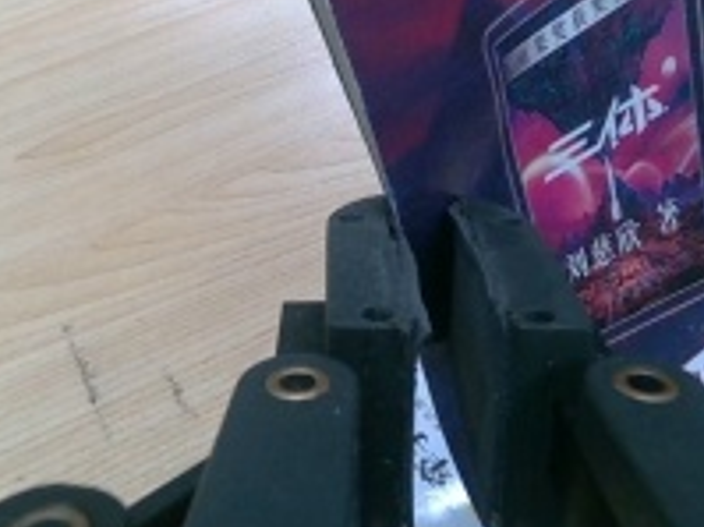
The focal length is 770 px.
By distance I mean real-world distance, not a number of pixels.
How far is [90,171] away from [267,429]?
0.749ft

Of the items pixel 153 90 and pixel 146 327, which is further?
pixel 153 90

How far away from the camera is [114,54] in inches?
12.31

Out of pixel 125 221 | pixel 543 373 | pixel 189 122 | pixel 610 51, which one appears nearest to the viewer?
pixel 543 373

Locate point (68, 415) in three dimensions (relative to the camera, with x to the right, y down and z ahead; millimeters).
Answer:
(-78, 42, 212)

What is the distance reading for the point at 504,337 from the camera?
0.074 metres

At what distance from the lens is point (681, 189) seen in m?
0.115

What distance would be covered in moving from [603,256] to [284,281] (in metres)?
0.141

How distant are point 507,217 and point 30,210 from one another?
0.692ft

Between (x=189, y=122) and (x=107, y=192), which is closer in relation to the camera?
(x=107, y=192)

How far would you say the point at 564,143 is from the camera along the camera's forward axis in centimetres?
9.9

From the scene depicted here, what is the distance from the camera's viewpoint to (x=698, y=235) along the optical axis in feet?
0.400

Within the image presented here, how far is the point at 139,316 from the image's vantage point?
0.763ft

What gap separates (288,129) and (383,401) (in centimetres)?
21.8

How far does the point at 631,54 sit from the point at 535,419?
51 millimetres

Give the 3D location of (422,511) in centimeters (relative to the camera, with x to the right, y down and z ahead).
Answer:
(1.6, 5.5, 17.6)

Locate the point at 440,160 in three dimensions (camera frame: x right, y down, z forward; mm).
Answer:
(10, -12, 90)

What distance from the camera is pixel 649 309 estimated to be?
0.403ft

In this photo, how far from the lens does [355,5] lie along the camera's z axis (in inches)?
3.02

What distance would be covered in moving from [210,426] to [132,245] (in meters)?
0.071

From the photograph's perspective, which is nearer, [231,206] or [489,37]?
[489,37]

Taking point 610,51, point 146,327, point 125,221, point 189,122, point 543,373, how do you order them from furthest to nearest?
point 189,122, point 125,221, point 146,327, point 610,51, point 543,373

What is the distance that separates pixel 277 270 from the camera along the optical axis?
0.243 m
